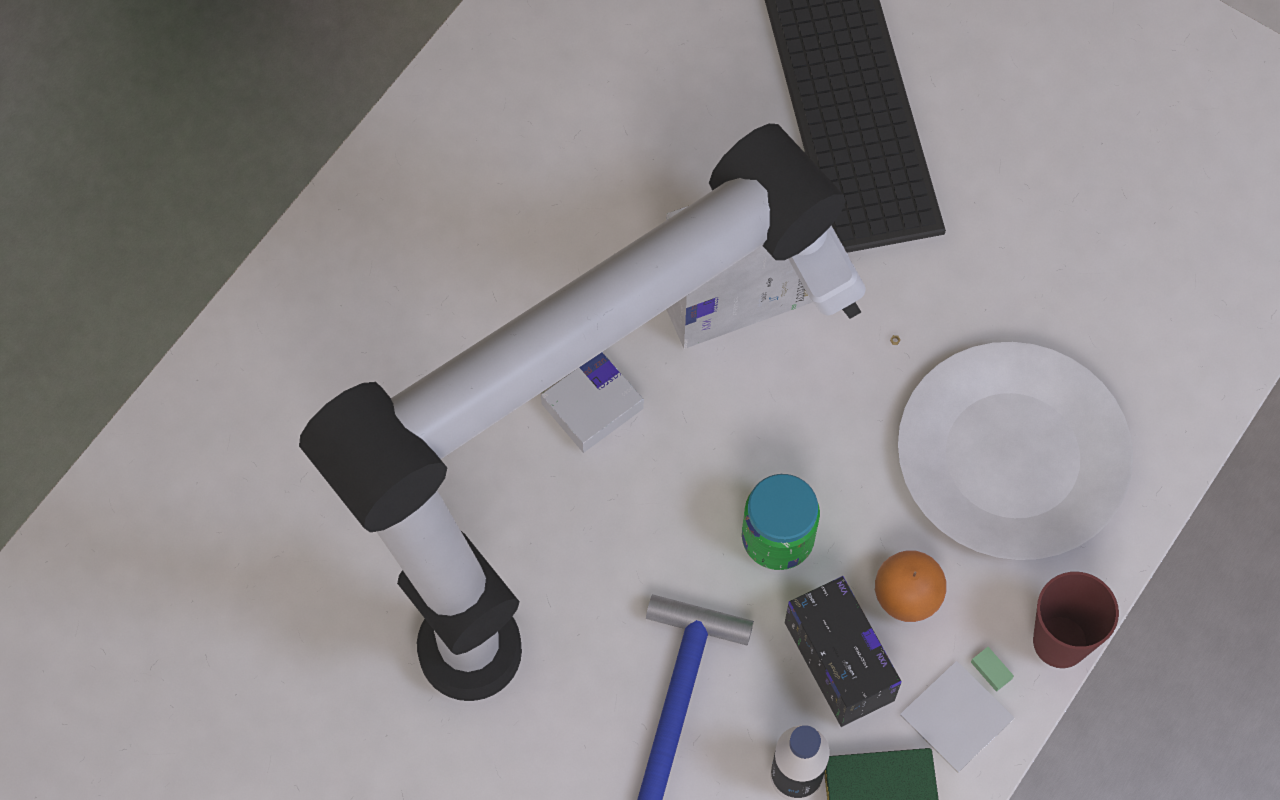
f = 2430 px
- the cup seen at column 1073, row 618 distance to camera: 2.55 meters
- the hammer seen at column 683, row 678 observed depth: 2.51 meters
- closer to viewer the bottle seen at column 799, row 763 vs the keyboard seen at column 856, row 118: The bottle
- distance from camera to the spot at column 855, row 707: 2.46 meters
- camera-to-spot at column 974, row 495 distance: 2.61 meters
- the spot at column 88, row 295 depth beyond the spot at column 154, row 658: 0.97 meters
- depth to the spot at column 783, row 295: 2.65 meters
